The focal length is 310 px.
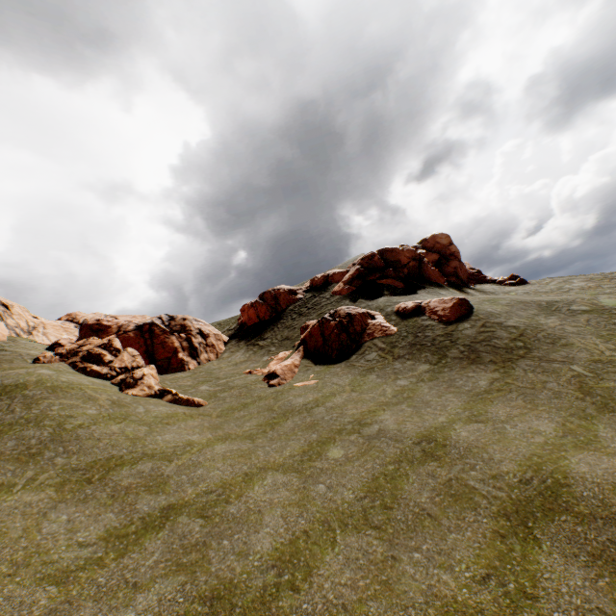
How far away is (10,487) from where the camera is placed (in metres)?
9.00

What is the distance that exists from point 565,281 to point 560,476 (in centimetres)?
3505

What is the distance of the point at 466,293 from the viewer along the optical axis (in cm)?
3134

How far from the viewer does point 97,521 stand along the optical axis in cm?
821

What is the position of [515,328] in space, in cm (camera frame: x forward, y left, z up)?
(1747, -1176, -117)

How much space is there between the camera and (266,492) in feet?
30.0

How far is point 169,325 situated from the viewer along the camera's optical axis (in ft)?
95.2

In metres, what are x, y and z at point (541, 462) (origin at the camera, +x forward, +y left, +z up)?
(8.34, -6.32, -4.18)

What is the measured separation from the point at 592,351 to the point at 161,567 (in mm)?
18691

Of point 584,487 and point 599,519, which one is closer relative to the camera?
point 599,519

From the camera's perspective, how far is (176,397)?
1675cm

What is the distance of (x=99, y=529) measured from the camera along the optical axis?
26.0ft

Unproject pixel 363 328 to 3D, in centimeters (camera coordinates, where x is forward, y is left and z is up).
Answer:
(2258, -406, -152)

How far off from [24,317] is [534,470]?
6087cm

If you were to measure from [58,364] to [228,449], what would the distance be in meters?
14.0

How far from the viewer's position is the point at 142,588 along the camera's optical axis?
6.47 metres

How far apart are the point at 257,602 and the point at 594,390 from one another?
13.5m

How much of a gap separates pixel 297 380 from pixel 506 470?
12.6 meters

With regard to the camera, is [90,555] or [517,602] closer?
[517,602]

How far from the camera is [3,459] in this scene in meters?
10.1

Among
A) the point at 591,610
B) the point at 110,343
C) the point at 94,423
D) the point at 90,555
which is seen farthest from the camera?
the point at 110,343

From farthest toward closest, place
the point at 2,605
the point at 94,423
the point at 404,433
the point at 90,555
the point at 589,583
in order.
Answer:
the point at 94,423 > the point at 404,433 > the point at 90,555 > the point at 2,605 > the point at 589,583

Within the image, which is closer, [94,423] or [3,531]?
[3,531]
